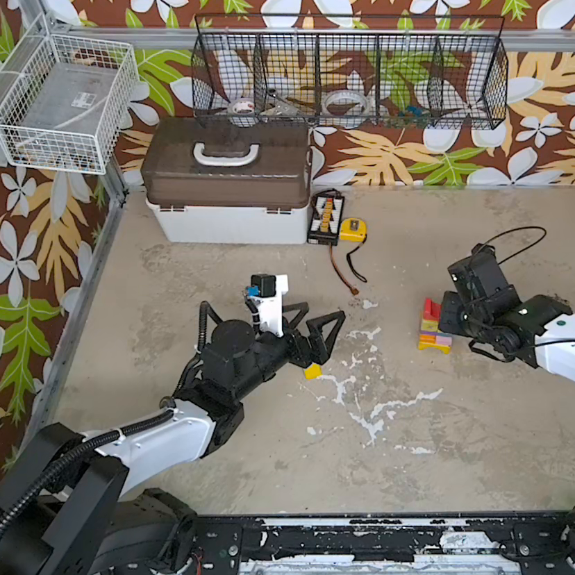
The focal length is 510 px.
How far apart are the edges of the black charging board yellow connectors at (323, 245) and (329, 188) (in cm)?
15.2
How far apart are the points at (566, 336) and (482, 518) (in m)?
0.388
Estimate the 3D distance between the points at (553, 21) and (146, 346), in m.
0.975
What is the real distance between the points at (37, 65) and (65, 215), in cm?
30.2
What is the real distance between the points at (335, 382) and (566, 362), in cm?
45.6
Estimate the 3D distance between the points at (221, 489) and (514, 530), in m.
0.458
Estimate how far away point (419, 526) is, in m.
0.784
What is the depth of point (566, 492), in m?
0.814
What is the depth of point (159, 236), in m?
1.109
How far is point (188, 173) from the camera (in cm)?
113.5
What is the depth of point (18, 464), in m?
0.452
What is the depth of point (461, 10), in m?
0.919
